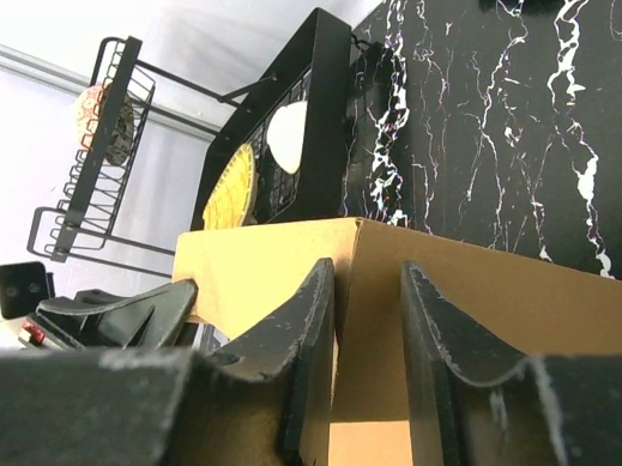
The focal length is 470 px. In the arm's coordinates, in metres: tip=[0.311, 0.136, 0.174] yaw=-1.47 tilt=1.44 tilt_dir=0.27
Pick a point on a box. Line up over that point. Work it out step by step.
Box: pixel (545, 308)
Where the gripper would land: (370, 272)
Error right in the image ≈ 0.007 m
Error up in the image ≈ 0.000 m
Image right, in the arm's axes = (cos(yaw), sin(yaw)) = (cos(-1.47), sin(-1.47)) = (0.101, -0.995)
Image up, in the arm's axes = (-sin(yaw), cos(yaw)) = (0.995, 0.101)
Move = error right × image right + error up × image up = 0.007 × (0.101, -0.995) + 0.000 × (0.995, 0.101) = (0.001, -0.007) m
New position = tip + move = (0.311, 0.136) + (0.001, -0.007) = (0.312, 0.129) m
Distance to move = √(0.001² + (-0.007)²) = 0.007 m
Lined up already (within 0.02 m)? 0.007 < 0.02, so yes
